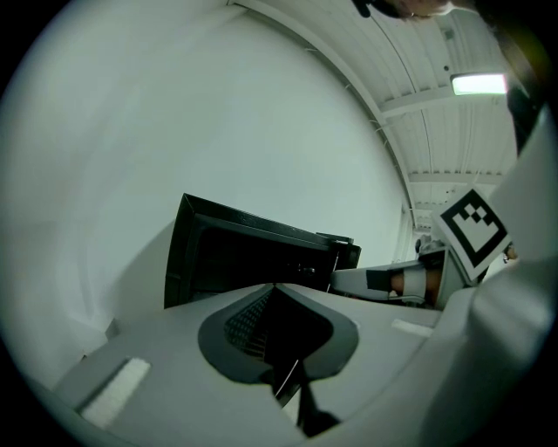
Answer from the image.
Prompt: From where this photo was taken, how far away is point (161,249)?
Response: 40.3 cm.

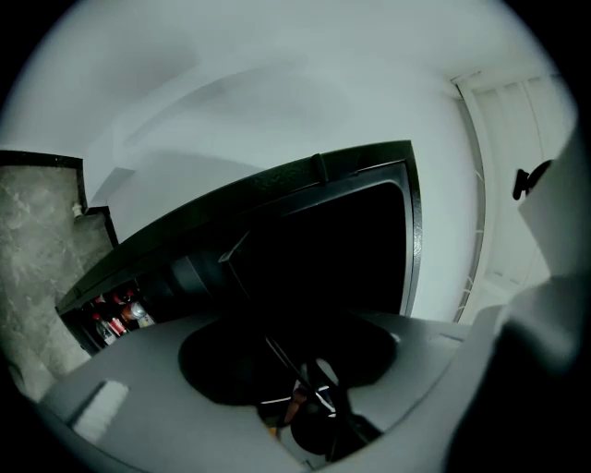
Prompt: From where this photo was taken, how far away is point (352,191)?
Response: 11.7 cm.

